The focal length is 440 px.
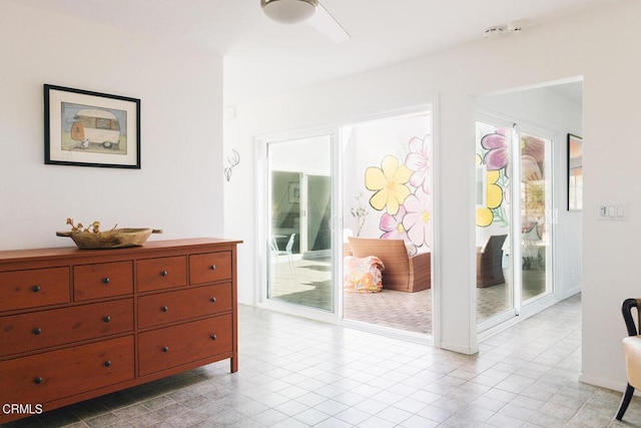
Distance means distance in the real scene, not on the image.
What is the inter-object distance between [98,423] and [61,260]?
2.98 feet

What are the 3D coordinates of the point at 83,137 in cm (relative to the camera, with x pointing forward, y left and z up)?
(291, 155, 50)

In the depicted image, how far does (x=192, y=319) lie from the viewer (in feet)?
9.64

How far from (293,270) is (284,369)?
5.87 ft

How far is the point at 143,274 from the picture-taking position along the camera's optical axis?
8.86ft

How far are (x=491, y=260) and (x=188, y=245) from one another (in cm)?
293

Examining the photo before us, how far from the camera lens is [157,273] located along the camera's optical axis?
9.07 ft

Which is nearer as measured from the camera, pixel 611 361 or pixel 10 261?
pixel 10 261

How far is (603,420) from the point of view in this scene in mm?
2402

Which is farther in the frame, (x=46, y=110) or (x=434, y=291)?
(x=434, y=291)

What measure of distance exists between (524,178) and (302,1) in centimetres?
353

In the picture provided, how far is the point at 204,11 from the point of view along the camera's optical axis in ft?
9.32

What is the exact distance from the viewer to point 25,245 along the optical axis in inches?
106

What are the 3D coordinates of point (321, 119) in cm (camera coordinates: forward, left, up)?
(451, -1, 95)

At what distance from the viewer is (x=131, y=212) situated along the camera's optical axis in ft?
10.4

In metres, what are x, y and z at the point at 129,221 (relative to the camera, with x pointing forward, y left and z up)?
(3.15, 1.35, -0.05)

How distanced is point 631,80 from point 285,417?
286 cm

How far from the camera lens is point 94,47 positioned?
3.00 m

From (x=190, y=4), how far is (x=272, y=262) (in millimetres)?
3034

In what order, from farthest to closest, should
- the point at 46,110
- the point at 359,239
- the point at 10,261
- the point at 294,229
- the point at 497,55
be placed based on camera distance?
the point at 359,239
the point at 294,229
the point at 497,55
the point at 46,110
the point at 10,261

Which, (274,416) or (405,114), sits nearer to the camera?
(274,416)

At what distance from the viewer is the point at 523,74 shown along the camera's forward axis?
3.15 m

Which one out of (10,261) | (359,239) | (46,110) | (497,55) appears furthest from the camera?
(359,239)
